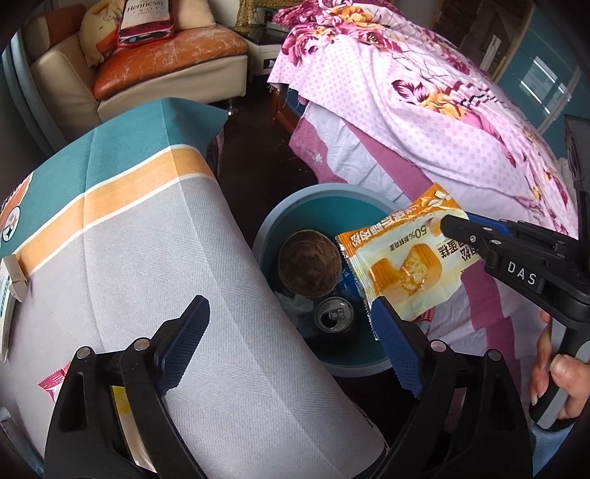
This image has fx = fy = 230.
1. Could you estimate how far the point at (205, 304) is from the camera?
The depth of the point at (205, 304) is 10.8cm.
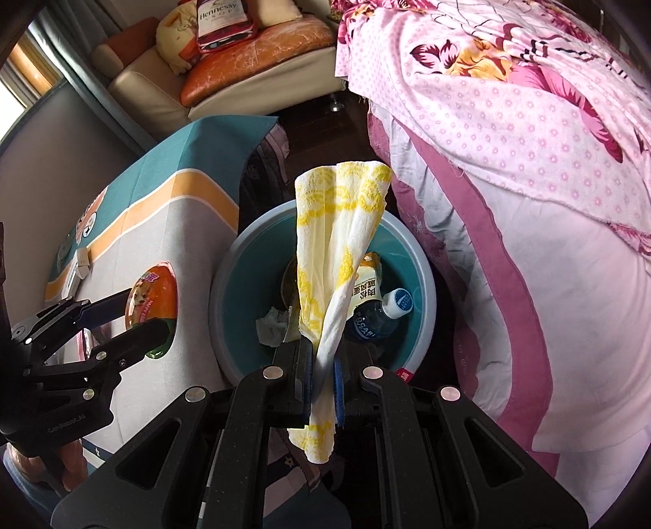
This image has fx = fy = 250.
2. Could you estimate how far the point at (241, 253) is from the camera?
The depth of the point at (241, 253) is 28.0cm.
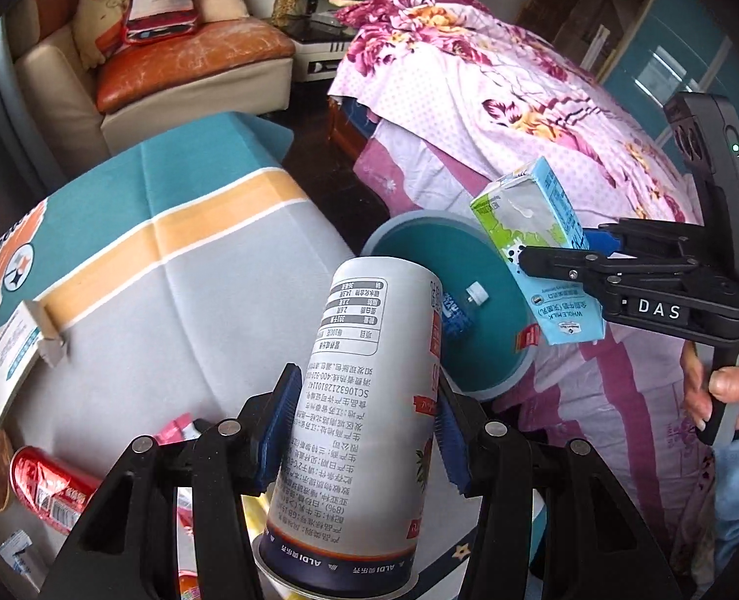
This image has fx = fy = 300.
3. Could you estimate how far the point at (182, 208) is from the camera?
The depth of the point at (182, 208) is 22.6cm.
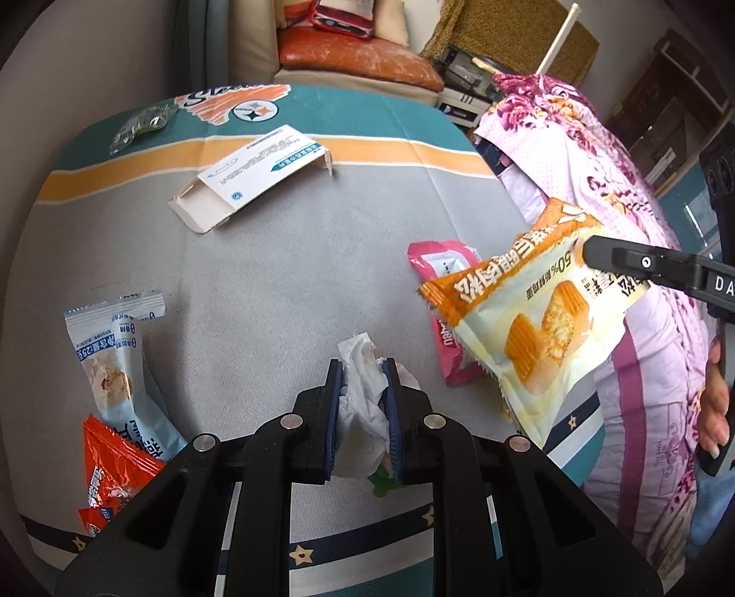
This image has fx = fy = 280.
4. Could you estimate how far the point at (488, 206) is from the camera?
The depth of the point at (488, 206) is 30.1cm.
